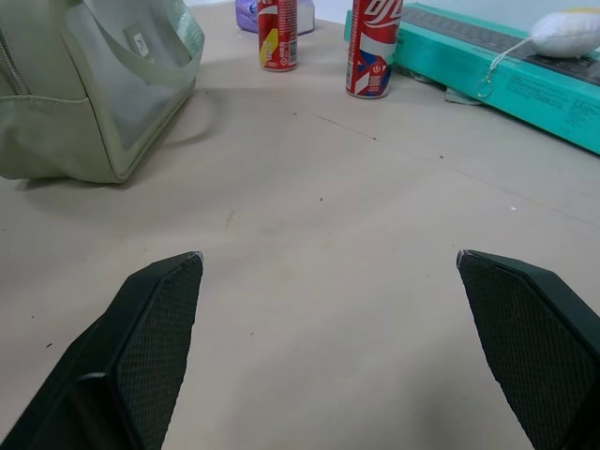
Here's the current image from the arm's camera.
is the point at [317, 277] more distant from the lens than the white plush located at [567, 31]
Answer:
nope
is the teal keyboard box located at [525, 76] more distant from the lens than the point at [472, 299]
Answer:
yep
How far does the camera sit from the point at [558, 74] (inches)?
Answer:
Roughly 14.2 in.
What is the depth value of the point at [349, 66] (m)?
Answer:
Close to 0.442 m.
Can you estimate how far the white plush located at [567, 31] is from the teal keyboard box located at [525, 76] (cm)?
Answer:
7.7 cm
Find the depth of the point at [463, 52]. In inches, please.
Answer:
I'd say 15.8 in.
